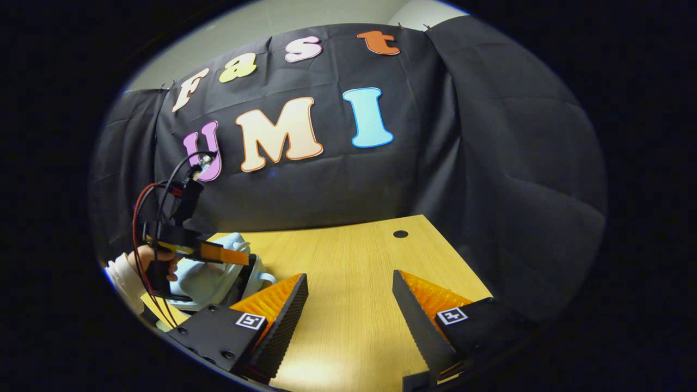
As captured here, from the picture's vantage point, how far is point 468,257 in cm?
71.6

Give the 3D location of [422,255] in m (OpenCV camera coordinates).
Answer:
(0.219, 0.181, 0.459)

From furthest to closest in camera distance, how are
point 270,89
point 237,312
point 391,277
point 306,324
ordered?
1. point 270,89
2. point 391,277
3. point 306,324
4. point 237,312

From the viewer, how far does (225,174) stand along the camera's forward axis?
663 mm

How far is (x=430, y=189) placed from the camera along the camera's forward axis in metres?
0.706

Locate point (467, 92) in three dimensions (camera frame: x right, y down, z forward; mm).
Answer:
(537, -559, 494)

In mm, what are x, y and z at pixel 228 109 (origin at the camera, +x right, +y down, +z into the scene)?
(-588, -515, 589)

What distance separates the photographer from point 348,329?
0.859 ft

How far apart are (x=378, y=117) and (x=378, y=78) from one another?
246 millimetres

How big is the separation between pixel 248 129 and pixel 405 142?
0.686 metres

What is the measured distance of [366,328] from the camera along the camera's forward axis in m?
0.259

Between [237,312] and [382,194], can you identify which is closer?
[237,312]

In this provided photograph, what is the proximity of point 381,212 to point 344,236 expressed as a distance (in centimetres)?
19.6

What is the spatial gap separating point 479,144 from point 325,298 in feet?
2.736

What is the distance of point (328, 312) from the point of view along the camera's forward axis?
0.316 metres

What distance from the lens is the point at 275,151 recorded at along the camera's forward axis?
25.96 inches

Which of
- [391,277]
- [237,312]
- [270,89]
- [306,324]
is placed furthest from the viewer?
[270,89]

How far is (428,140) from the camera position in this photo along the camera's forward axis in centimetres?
64.1

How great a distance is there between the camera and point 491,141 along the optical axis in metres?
0.484

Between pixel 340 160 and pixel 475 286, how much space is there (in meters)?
0.653

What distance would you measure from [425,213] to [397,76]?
0.733 metres

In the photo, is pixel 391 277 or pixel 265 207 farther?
pixel 265 207
